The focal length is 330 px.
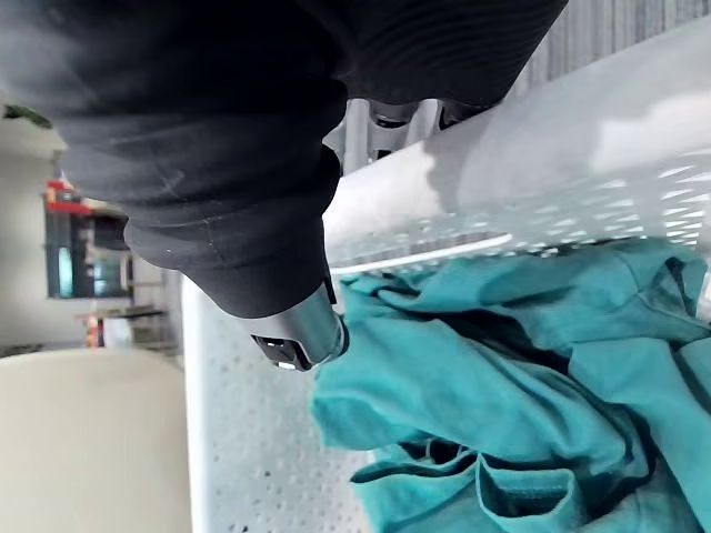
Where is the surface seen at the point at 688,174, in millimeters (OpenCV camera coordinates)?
(77, -23, 73)

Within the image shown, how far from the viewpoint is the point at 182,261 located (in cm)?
5.8

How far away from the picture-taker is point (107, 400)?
0.28 meters

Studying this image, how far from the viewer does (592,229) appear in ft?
0.37

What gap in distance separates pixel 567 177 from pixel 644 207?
1.30 inches

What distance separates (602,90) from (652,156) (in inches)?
0.67

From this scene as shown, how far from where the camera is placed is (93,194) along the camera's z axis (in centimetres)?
4.9

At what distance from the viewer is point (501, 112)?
0.273 ft

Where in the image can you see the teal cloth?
[500, 379]

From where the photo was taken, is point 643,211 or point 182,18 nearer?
point 182,18

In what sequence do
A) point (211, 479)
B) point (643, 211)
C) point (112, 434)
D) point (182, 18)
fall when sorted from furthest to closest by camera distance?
point (112, 434), point (211, 479), point (643, 211), point (182, 18)

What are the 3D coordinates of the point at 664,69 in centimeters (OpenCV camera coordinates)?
(6.1, -3.9, 6.1)

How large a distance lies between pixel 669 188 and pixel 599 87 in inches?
1.27

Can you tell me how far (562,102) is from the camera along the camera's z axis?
74 mm

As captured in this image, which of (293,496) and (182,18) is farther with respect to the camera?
(293,496)

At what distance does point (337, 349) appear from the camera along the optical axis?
0.307 ft

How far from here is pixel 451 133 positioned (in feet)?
0.31
